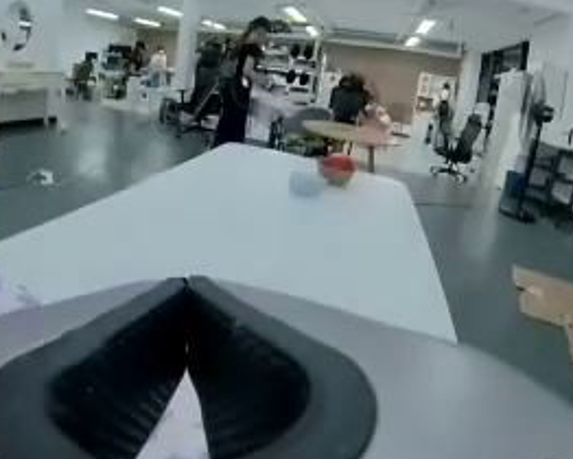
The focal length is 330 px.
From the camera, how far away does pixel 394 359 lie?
8.4 cm

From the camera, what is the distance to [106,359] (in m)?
0.079

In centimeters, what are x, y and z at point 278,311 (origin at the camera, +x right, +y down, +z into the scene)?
(-0.2, 2.4, 10.3)

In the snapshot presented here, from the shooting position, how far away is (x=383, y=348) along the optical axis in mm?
88

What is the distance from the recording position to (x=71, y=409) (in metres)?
0.068

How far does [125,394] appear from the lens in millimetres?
91

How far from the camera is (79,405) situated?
2.80 inches

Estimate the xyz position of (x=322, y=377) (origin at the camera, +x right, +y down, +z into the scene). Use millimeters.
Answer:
(9, 34, 80)

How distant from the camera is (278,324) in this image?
0.097m

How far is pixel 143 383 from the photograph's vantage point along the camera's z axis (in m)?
0.100

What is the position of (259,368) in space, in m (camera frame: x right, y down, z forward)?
(-0.006, 0.039, 0.097)

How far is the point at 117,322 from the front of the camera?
8.6 cm
